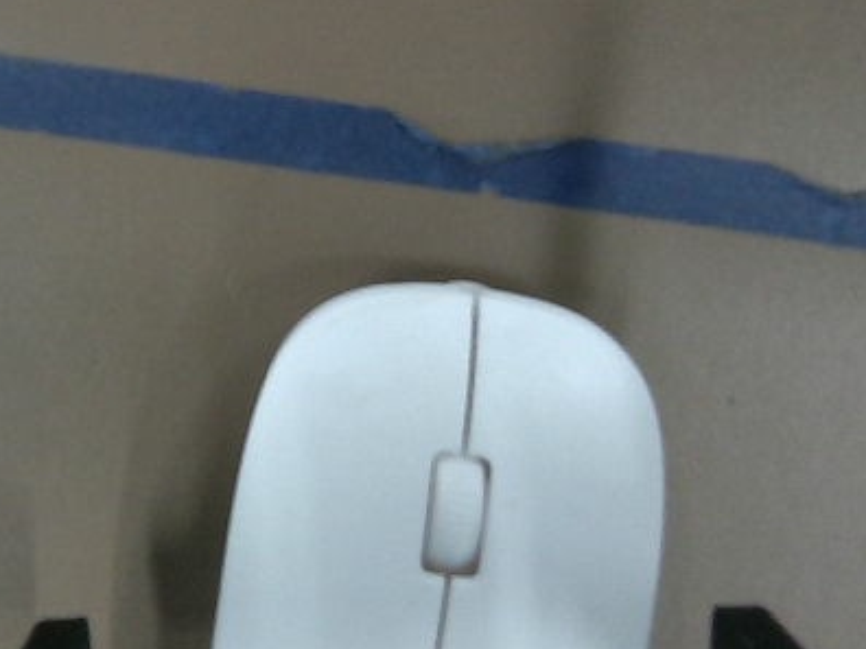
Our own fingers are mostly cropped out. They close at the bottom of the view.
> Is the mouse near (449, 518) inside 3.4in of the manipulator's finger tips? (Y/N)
Y
